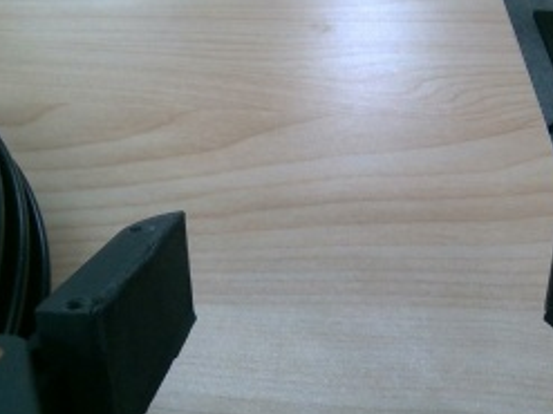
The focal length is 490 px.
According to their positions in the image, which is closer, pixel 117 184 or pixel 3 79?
pixel 117 184

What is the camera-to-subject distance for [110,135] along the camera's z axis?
197 millimetres

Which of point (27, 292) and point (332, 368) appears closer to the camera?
point (27, 292)

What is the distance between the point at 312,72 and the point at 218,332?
123 mm

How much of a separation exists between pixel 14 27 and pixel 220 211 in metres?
0.152

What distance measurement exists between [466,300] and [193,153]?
0.112 m

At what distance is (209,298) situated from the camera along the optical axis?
15.3 cm

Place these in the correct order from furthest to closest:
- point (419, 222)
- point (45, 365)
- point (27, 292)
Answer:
point (419, 222) → point (27, 292) → point (45, 365)

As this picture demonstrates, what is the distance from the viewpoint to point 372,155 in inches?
7.25

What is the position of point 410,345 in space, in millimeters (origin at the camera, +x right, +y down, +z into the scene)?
(40, 41, 139)

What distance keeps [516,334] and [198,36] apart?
7.35 inches

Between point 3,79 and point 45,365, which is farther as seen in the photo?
point 3,79

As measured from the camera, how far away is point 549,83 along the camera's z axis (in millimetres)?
1200

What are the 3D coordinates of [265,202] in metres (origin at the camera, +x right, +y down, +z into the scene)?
(-0.003, -0.002, 0.174)

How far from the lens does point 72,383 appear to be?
6.8 centimetres

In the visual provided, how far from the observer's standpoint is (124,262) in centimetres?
7.7

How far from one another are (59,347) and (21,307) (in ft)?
0.173

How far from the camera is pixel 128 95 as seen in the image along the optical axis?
211 mm

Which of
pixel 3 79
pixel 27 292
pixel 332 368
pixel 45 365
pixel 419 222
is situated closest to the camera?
pixel 45 365

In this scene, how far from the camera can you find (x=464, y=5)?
244 mm

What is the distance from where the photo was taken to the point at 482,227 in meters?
0.162

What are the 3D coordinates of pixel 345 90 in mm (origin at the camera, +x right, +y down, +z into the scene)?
(30, -50, 207)

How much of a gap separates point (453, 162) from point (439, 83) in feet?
0.153
